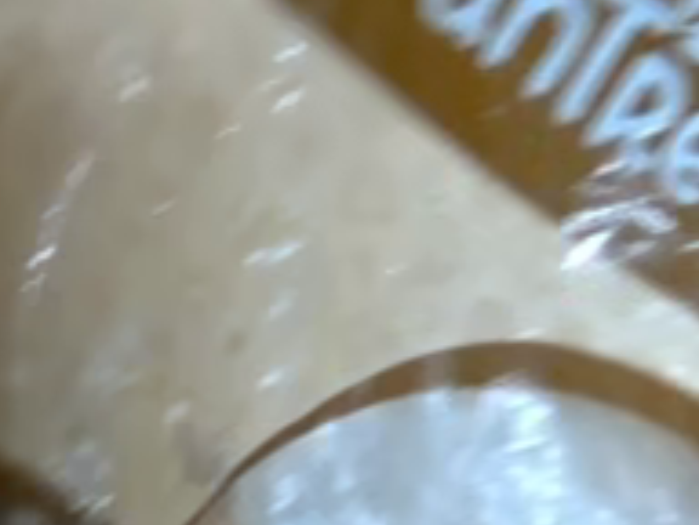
Estimate depth: point (85, 475). (in cm) Answer: 8.9
Length of the straight line joining point (598, 246) and point (136, 439)? (in cm) Answer: 4.7
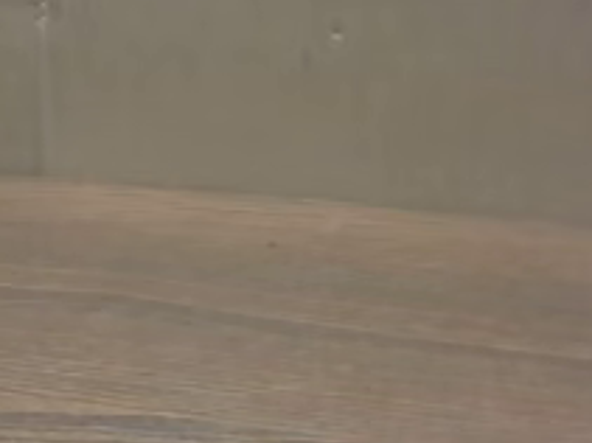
Estimate depth: point (430, 326). (in cm) Answer: 50.6
Length of the straight line joining point (127, 175) and point (475, 276)? (in cm) Answer: 23.7
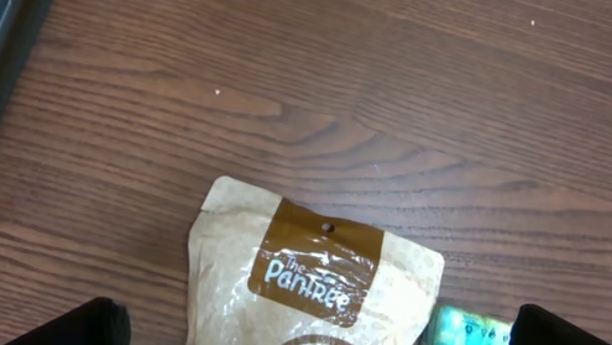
Estimate depth: point (244, 325). (in cm) Answer: 21.6
Length of the straight line joining point (497, 306) and point (329, 140)? (in cm) Answer: 15.7
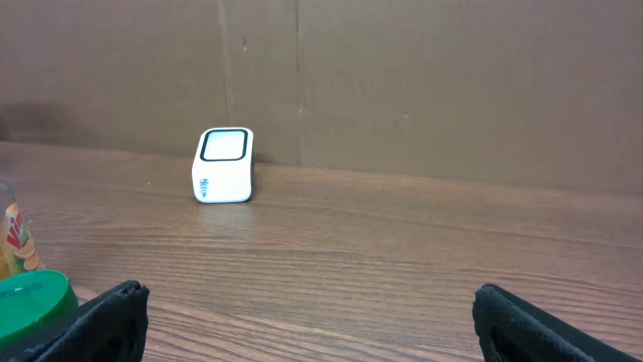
Estimate depth: point (207, 26). (in cm) Answer: 58.6
Length of the straight line joining point (207, 26) and point (31, 256)? (in cm) Answer: 45.4
